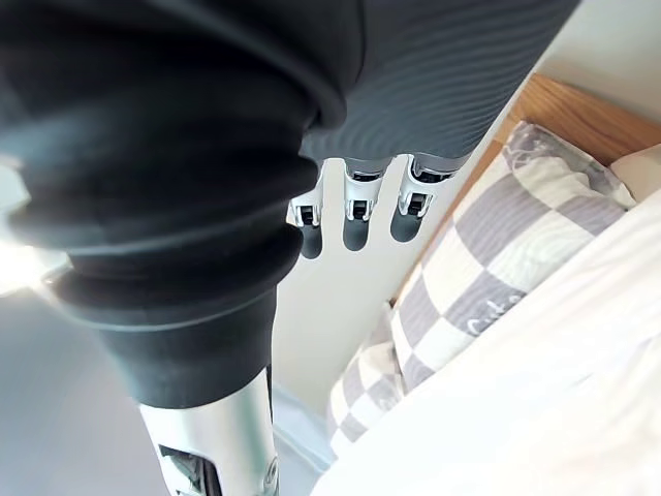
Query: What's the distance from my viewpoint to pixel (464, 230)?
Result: 54.7cm, roughly.
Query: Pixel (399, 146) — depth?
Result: 9.1cm or so.
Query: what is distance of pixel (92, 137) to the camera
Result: Somewhere near 4.4cm.
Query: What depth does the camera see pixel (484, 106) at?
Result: I'd say 7.7cm.
